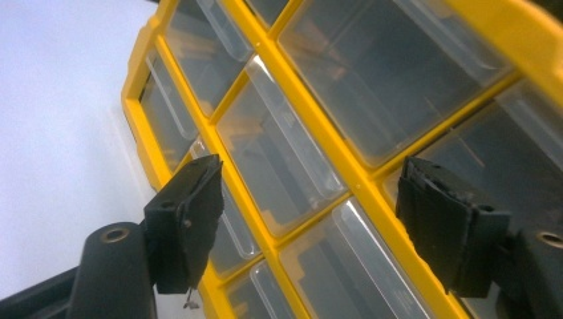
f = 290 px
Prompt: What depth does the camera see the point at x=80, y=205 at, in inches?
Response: 10.6in

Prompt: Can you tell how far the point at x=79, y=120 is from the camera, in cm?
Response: 31.9cm

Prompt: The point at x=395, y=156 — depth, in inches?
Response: 6.2in

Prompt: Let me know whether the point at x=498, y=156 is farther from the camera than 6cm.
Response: yes

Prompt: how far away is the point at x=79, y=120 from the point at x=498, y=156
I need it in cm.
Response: 37.7cm

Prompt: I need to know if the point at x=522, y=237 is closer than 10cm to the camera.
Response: yes

